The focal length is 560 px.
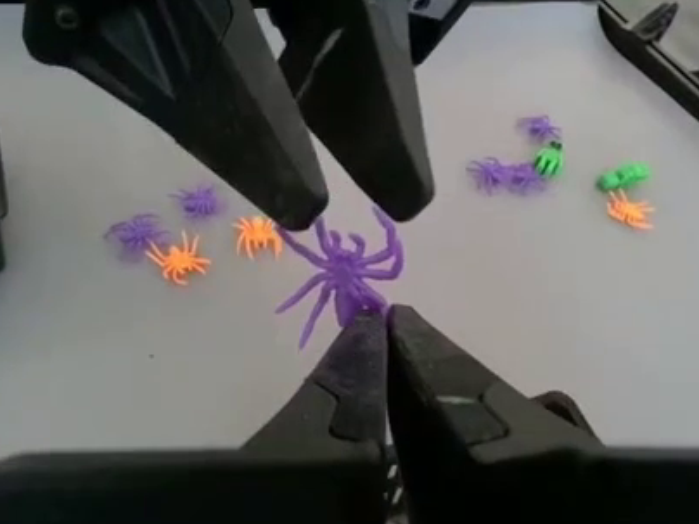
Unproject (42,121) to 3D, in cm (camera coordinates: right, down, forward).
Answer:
(-18.4, -8.4, 32.9)

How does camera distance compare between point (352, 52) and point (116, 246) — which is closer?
point (352, 52)

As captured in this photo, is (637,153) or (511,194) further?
(637,153)

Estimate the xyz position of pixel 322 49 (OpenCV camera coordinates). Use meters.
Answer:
(-0.007, -0.058, 0.152)

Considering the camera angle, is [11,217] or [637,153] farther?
[637,153]

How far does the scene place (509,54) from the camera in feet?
1.484

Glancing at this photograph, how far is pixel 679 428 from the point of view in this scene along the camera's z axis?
0.272m

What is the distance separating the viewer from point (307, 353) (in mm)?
266

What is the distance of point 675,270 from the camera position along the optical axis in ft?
1.090

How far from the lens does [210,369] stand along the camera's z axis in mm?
254

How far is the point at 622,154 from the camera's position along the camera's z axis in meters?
0.391

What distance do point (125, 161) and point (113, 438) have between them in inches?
6.40

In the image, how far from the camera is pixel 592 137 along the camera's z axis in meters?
0.400

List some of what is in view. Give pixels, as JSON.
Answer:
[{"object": "purple spider", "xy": [341, 268]}]

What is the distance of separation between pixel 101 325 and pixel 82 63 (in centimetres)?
15.1

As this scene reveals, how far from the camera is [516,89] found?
1.389ft

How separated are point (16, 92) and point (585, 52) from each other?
431 mm

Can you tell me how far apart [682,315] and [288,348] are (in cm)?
21.6
